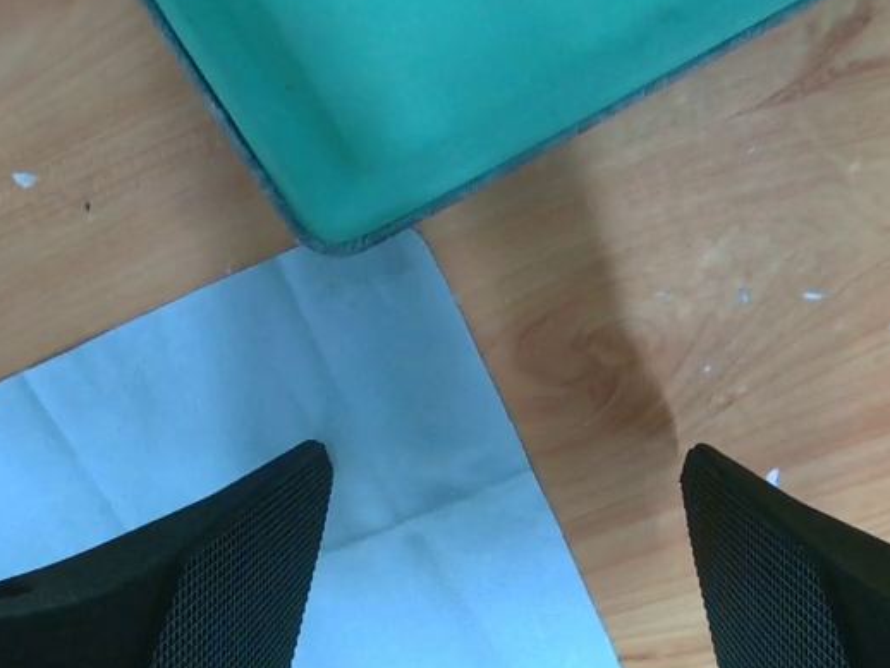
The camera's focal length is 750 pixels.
To be in line with the pale blue cloth at column 227, row 392, the fingertips should slide 5.4 centimeters left.
The lateral shift required before the jaws line up with the teal tray at column 485, row 66 is 0.3 centimeters left.
The camera is separated from the teal tray at column 485, row 66 by 12.6 centimeters.
